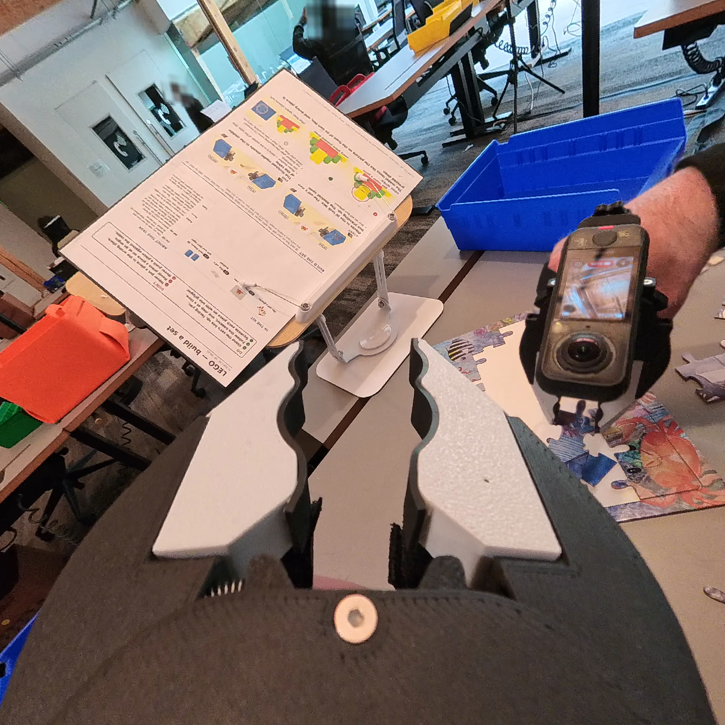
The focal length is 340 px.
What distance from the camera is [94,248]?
1.481 feet

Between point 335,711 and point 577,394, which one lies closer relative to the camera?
point 335,711

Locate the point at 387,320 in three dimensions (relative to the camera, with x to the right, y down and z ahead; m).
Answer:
(0.047, -0.078, 0.641)

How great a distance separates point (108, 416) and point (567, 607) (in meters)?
3.582

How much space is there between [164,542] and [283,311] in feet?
1.388

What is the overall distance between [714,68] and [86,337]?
3128 millimetres

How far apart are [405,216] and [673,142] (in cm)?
39.9

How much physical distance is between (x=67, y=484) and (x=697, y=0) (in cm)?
355.9

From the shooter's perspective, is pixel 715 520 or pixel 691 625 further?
pixel 715 520

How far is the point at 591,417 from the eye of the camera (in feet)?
1.224

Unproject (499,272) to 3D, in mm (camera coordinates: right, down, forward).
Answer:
(232, -151, 594)

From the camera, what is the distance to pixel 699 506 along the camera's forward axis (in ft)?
0.940

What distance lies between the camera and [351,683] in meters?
0.041

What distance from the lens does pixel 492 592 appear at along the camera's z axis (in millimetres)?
60

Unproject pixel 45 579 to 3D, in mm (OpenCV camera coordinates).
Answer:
(-1571, 1074, 1641)

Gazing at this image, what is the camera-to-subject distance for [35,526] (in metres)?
2.234

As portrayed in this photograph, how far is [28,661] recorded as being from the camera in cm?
4.6

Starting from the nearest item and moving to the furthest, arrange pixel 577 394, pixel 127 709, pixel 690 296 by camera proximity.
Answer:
pixel 127 709 < pixel 577 394 < pixel 690 296

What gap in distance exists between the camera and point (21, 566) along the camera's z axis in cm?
162.1

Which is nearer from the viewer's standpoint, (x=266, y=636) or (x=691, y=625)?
(x=266, y=636)

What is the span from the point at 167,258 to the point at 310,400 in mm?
302

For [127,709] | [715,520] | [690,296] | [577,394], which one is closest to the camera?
[127,709]

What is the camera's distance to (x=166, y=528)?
63 millimetres
